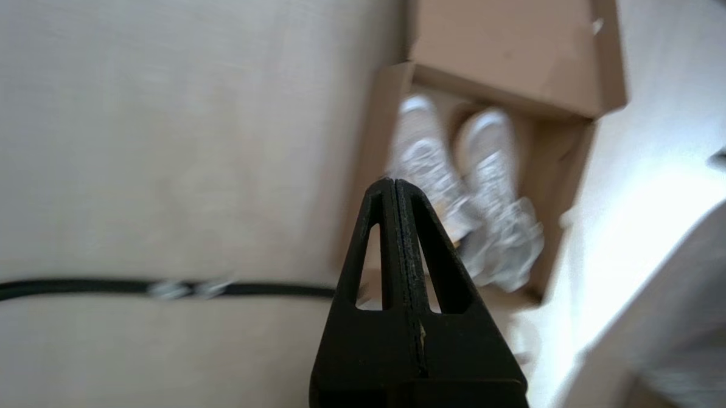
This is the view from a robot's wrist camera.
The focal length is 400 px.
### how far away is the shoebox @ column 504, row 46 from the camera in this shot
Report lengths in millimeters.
About 564 millimeters.

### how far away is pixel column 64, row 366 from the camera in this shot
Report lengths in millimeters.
About 544 millimeters.

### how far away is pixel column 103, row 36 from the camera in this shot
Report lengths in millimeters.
About 495 millimeters.

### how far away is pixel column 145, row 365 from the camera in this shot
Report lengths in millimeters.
About 577 millimeters.

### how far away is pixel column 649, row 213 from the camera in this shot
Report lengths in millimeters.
About 874 millimeters.

